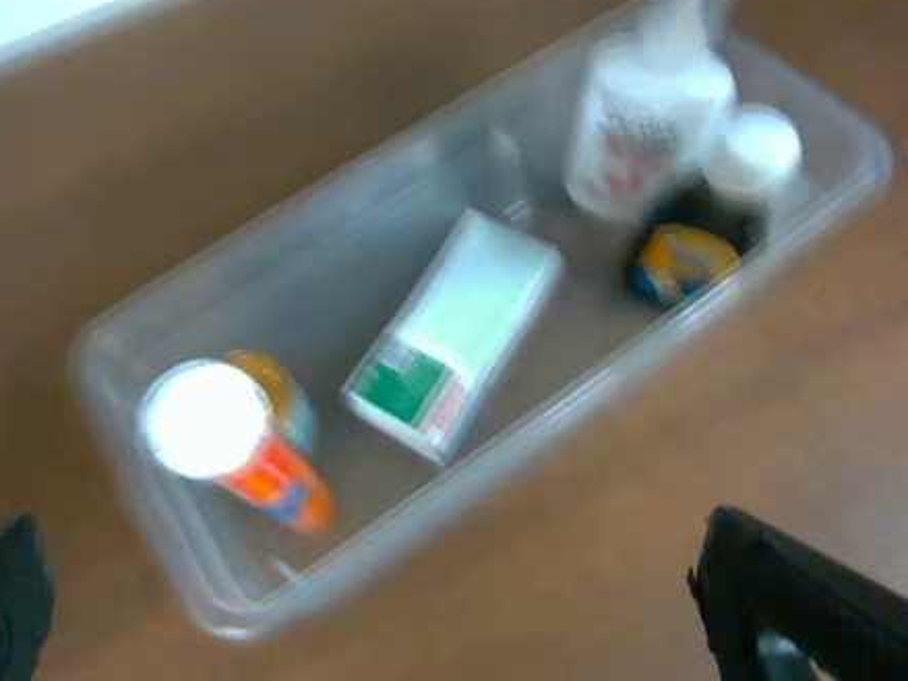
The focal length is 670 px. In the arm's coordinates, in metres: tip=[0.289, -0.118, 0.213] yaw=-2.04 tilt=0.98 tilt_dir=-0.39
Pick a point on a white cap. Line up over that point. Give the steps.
White cap: pixel (205, 412)
Spot straight below the gripper: (433, 645)
Offset right in the image ≈ -0.060 m
Offset up in the image ≈ 0.055 m
Image right, in the arm's axes = (cos(yaw), sin(yaw)) = (cos(-2.04), sin(-2.04)) = (-0.452, -0.892)
Image up, in the arm's axes = (-sin(yaw), cos(yaw)) = (0.892, -0.452)
Move = offset right · image right + offset up · image up = -0.060 · (-0.452, -0.892) + 0.055 · (0.892, -0.452) = (0.076, 0.029) m
Goal = tip + move = (0.289, -0.118) + (0.076, 0.029) = (0.365, -0.089) m
Distance to move = √(0.076² + 0.029²) = 0.081 m
Lined up to begin with (within 0.02 m)? 0.081 ≥ 0.02, so no
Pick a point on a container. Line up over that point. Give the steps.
Container: pixel (292, 290)
Spot straight below the gripper: (433, 645)
Offset right in the image ≈ -0.074 m
Offset up in the image ≈ 0.181 m
Image right, in the arm's axes = (cos(yaw), sin(yaw)) = (cos(-2.04), sin(-2.04)) = (-0.452, -0.892)
Image up, in the arm's axes = (-sin(yaw), cos(yaw)) = (0.892, -0.452)
Move = offset right · image right + offset up · image up = -0.074 · (-0.452, -0.892) + 0.181 · (0.892, -0.452) = (0.195, -0.016) m
Goal = tip + move = (0.289, -0.118) + (0.195, -0.016) = (0.484, -0.134) m
Distance to move = √(0.195² + (-0.016)²) = 0.196 m
Lined up to begin with (within 0.02 m)? 0.196 ≥ 0.02, so no
